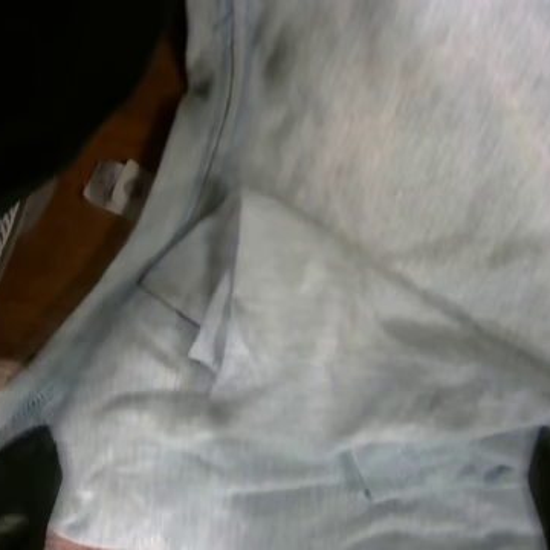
<question>For alignment with the cloth at 483,260, would you move the gripper left or right?</question>
<answer>right</answer>
<question>how far ahead of the gripper tips is the cloth at 483,260 along its axis
Use cm. Number only.</question>
<answer>10</answer>
